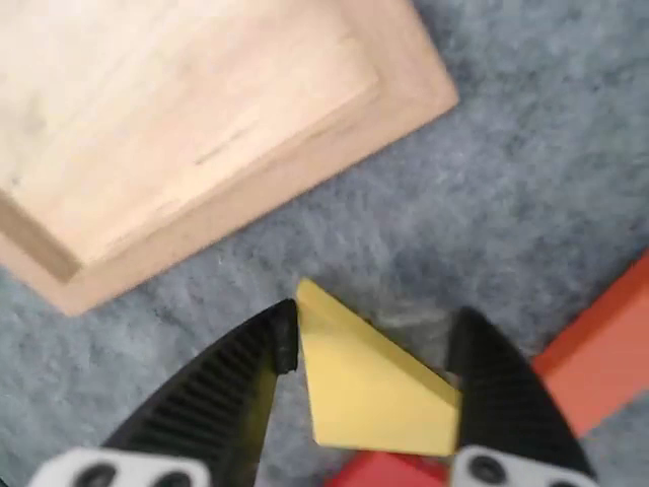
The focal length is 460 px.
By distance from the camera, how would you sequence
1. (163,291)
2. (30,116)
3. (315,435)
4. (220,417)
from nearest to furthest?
(220,417)
(30,116)
(163,291)
(315,435)

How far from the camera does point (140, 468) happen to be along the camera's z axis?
74 mm

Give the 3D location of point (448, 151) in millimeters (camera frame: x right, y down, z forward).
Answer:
(29, -19, 103)

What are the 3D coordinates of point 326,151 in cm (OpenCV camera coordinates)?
(0.1, -1.9, 10.2)

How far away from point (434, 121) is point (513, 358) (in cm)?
5.5

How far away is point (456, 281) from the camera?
0.121 metres

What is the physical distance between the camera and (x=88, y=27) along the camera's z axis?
0.317ft

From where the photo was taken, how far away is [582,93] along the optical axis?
9.4 cm

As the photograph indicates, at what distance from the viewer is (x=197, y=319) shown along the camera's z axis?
139 millimetres

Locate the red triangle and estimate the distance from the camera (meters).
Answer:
(598,335), 0.116 meters

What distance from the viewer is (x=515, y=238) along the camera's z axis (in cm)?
11.3

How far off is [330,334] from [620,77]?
0.092 meters

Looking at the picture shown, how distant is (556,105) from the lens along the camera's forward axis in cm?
9.5

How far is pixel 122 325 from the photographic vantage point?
143mm

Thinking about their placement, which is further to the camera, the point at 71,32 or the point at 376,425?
the point at 376,425

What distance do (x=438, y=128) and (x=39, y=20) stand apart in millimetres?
88

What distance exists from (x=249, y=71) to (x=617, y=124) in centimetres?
7.7

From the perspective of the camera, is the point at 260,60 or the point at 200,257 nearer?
the point at 260,60
